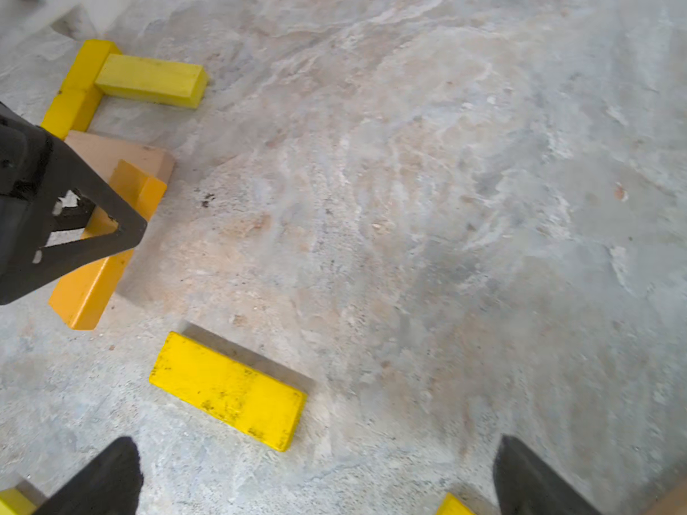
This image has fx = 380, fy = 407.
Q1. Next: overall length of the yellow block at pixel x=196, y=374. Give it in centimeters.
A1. 9.2 centimeters.

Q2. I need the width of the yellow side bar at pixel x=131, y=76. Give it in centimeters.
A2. 3.4 centimeters.

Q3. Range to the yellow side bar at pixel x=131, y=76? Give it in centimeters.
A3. 31.4 centimeters.

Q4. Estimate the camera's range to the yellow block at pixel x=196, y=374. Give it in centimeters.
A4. 22.7 centimeters.

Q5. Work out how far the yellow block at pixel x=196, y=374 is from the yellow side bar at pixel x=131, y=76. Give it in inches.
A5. 9.0 inches.

